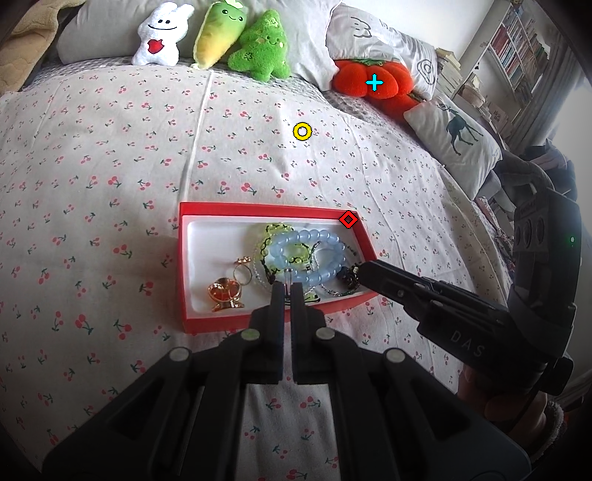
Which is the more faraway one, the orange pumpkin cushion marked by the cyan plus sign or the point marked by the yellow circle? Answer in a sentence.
The orange pumpkin cushion marked by the cyan plus sign is more distant.
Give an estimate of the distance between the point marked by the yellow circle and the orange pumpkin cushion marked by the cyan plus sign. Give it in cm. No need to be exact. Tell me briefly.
Close to 49 centimetres.
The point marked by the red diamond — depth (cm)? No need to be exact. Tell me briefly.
Close to 24 centimetres.
